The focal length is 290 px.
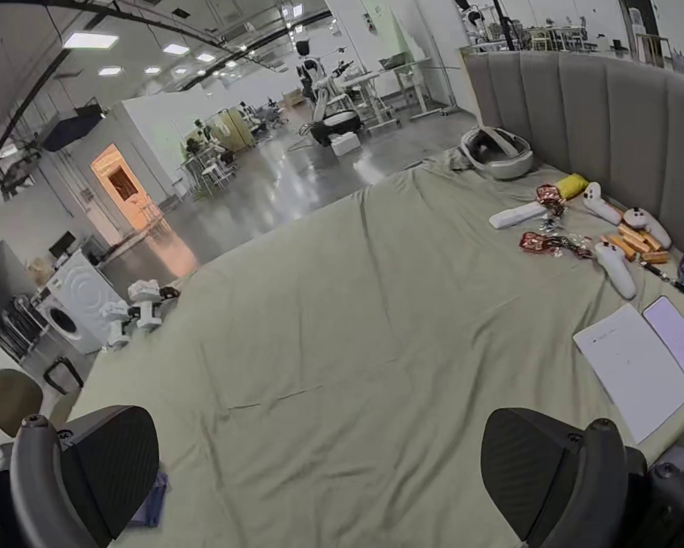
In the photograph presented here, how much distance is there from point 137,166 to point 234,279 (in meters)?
7.159

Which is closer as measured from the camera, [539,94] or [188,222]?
[539,94]

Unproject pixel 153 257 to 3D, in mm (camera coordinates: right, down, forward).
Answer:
(-2864, -260, 3873)

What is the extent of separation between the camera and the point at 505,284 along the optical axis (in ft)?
1.742

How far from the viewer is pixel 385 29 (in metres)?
3.061

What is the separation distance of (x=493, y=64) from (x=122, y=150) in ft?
25.924

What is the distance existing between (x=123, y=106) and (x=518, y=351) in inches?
321.23

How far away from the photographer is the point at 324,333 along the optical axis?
63.2 centimetres

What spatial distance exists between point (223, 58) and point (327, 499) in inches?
324.41

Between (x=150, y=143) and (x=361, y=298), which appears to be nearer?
(x=361, y=298)

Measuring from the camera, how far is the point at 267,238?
114.2cm

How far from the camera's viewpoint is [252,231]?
278.0 centimetres

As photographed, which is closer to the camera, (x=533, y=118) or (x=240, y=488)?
(x=240, y=488)

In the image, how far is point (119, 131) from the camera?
5199 mm

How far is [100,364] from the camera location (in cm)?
97.5

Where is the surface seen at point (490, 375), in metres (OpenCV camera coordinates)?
(0.239, 0.159, 0.415)

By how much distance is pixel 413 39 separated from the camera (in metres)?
2.833

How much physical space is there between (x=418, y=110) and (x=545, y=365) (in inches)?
165.55

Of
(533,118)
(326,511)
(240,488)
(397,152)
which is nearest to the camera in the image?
(326,511)

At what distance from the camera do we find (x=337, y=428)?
45.1 centimetres

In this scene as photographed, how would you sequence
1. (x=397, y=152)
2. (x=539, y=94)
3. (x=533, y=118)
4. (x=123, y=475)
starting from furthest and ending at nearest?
1. (x=397, y=152)
2. (x=533, y=118)
3. (x=539, y=94)
4. (x=123, y=475)

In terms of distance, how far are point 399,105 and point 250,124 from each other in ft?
12.040

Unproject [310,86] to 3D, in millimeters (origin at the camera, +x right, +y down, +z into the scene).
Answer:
(-399, -2675, 3625)
